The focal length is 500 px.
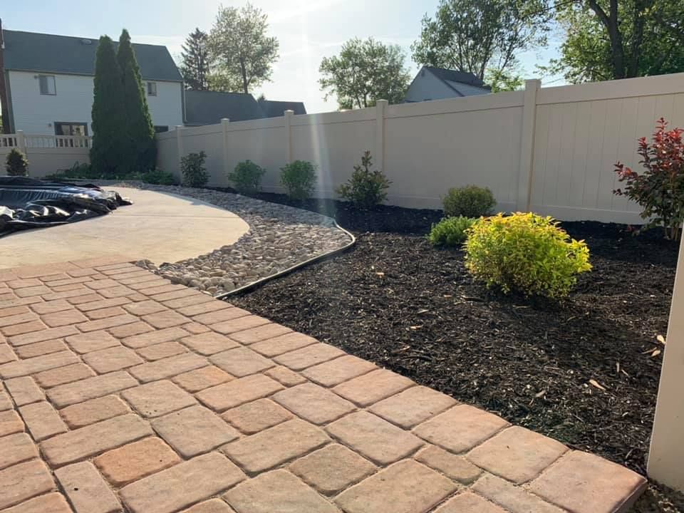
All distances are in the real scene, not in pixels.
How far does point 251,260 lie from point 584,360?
346 centimetres

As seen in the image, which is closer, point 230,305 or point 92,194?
point 230,305

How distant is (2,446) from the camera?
1.97m

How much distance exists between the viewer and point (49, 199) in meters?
8.15

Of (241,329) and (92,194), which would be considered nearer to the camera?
(241,329)

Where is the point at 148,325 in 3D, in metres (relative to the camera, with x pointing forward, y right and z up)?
(3.34, -1.31, -0.46)

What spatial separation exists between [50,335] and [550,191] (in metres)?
6.17

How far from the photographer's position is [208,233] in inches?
272

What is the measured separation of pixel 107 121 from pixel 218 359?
18.4 metres

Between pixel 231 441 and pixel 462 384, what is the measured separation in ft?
3.83

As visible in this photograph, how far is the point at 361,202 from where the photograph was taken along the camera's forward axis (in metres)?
8.76

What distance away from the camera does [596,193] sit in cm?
635

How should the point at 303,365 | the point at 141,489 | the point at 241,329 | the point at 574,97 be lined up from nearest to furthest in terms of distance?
the point at 141,489 < the point at 303,365 < the point at 241,329 < the point at 574,97

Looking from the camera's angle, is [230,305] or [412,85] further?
[412,85]

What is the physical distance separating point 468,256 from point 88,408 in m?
2.88

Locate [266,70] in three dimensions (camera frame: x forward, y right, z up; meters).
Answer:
(44.94, -6.88, 16.90)

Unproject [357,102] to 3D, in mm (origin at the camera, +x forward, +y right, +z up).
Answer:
(42250, 1307, 13098)

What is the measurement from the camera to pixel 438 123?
8.16m

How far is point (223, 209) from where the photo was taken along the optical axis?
9.53 metres

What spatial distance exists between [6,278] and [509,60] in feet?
129

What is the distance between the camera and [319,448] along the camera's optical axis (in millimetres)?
1962

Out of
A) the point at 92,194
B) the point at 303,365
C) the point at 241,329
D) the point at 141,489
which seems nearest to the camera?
the point at 141,489

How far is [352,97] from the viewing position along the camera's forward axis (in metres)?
42.1
